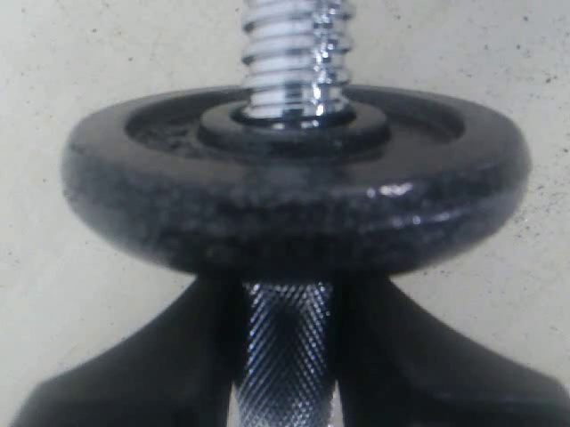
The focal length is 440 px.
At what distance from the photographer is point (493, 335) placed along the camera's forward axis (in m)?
0.138

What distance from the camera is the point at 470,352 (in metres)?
0.069

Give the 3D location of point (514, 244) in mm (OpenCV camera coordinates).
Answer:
(68, 15, 131)

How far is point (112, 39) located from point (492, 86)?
0.122 m

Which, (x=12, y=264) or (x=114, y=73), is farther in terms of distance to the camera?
(x=12, y=264)

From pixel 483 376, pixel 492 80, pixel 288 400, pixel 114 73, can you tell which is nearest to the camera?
pixel 483 376

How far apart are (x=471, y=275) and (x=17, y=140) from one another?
6.60 inches

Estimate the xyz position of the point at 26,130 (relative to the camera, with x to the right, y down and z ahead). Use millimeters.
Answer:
(-96, -24, 166)

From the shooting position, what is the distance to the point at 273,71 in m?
0.094

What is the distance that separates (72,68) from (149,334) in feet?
0.387

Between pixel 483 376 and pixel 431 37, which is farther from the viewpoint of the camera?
pixel 431 37

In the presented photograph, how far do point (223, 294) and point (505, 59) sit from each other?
97mm

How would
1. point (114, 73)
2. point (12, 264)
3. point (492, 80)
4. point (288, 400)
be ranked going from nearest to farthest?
point (288, 400), point (492, 80), point (114, 73), point (12, 264)

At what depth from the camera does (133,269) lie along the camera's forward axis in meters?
0.164

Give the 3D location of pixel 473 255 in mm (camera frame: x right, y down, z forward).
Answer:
(58, 19, 134)

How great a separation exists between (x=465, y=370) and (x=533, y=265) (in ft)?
0.276

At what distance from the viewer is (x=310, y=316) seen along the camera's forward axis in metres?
0.094

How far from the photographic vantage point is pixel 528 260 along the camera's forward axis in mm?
131

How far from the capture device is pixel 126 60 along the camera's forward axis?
15.1 cm

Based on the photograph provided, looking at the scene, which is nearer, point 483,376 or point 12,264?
point 483,376

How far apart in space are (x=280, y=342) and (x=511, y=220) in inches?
3.13

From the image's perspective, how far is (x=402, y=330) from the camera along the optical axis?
76 millimetres

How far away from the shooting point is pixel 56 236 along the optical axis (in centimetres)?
17.0
